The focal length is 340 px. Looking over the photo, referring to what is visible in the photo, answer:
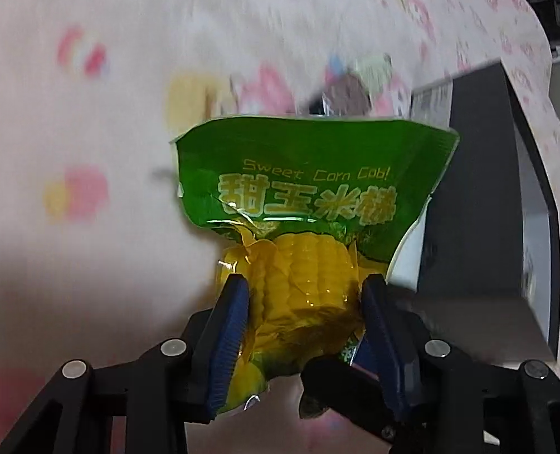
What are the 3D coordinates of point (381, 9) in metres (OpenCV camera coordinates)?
(0.103, -0.222, 0.287)

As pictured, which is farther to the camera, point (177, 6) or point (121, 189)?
point (177, 6)

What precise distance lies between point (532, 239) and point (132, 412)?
0.550m

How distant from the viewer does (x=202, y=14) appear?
0.159 meters

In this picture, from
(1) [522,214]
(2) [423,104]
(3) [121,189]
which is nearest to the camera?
(3) [121,189]

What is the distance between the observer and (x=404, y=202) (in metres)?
0.132

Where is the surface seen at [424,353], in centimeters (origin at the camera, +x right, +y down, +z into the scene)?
(3.5, 3.2, 7.5)

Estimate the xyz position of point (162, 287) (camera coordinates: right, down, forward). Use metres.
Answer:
(-0.048, 0.025, 0.134)

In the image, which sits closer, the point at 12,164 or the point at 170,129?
the point at 12,164

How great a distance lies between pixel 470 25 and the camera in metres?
0.577

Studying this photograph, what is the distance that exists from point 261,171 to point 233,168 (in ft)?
0.035

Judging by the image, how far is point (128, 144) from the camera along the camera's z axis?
12.9 centimetres

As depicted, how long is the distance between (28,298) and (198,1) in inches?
6.62

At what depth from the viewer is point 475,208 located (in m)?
0.215

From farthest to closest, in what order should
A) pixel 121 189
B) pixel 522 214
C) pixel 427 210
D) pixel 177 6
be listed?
pixel 427 210
pixel 522 214
pixel 177 6
pixel 121 189

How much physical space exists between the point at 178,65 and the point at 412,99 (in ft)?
0.814

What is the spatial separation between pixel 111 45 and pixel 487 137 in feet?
0.879

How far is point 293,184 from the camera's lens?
132 millimetres

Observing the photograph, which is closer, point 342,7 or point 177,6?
point 177,6

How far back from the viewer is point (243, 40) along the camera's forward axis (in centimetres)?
17.8

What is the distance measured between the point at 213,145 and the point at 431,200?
189mm

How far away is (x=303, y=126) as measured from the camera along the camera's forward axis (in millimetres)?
115

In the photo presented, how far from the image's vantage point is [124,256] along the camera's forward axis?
12.4 centimetres
